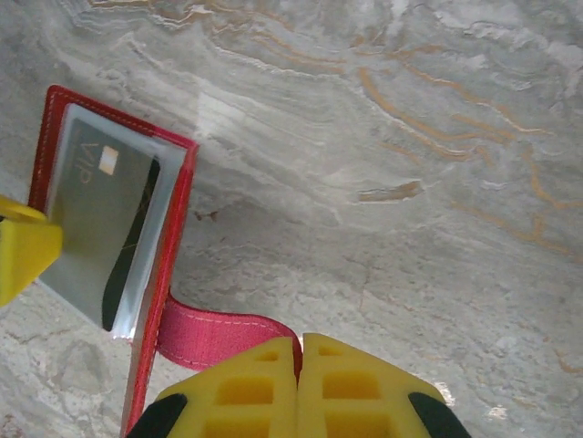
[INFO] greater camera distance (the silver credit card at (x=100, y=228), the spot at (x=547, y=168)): The silver credit card at (x=100, y=228)
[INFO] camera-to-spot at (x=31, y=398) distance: 20 cm
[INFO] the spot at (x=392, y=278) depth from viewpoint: 14 cm
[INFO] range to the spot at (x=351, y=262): 15 cm
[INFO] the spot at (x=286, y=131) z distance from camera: 15 cm
